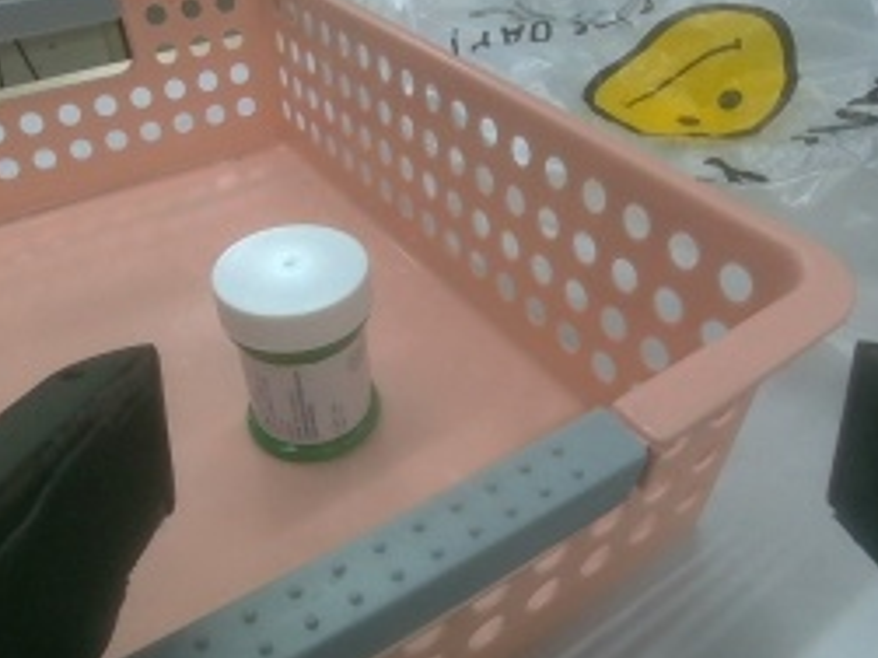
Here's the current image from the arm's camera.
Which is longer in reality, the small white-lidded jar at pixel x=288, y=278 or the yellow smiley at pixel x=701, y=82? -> the yellow smiley
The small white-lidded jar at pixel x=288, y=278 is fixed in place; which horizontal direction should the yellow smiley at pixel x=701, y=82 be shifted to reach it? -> left
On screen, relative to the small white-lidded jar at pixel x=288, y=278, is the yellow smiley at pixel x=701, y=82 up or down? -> up
